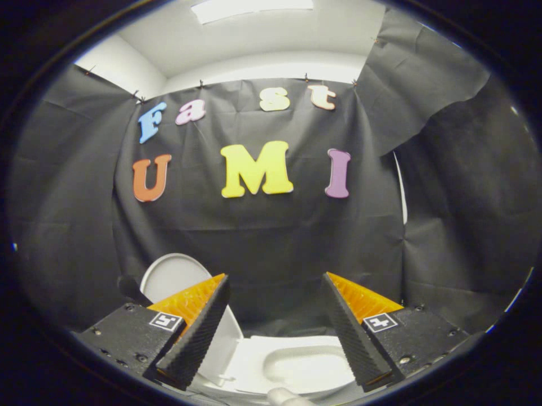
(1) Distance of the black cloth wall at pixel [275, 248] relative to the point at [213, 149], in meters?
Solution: around 0.745 m
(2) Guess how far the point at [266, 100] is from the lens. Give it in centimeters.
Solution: around 103.6 cm
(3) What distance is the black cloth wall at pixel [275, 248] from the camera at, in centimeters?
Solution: around 98.7 cm
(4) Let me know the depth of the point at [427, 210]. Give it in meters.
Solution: around 0.682 m
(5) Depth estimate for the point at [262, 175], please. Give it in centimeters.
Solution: around 97.4 cm
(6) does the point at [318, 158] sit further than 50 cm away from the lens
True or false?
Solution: true
